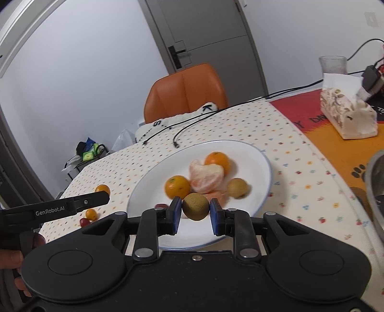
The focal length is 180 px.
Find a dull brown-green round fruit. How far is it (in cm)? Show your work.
Position in the image: (195, 207)
Edges: (196, 192), (196, 220)
Size in pixels = 220 - 192 = 28 px
Actual size ~ 2.1 cm
Distance = focal length * actual size / size in pixels = 180 * 2.1 / 28 = 13.5 cm
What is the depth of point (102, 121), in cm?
176.7
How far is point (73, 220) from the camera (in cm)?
32.8
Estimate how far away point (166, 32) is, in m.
1.34
